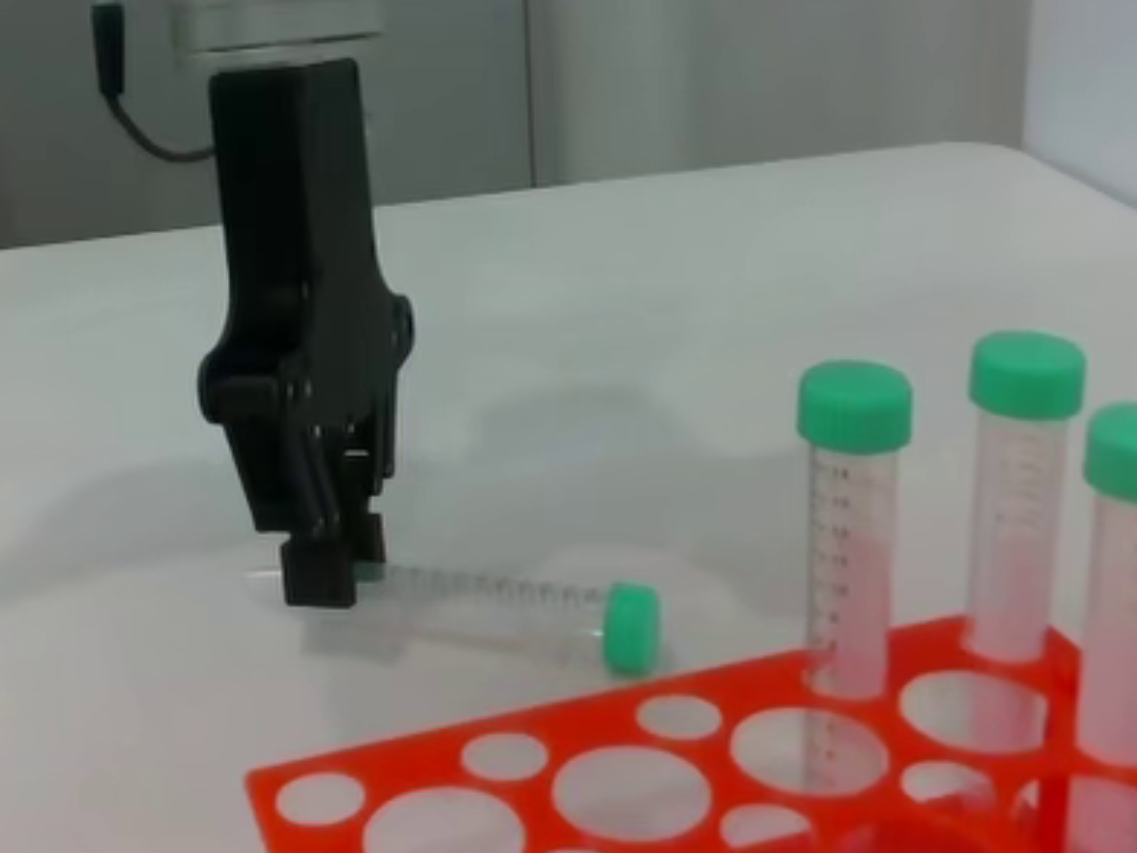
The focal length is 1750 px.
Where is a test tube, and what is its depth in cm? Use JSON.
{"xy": [1028, 378], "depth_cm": 36.0}
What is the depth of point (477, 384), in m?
0.644
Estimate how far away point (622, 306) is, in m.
0.712
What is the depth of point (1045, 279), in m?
0.728
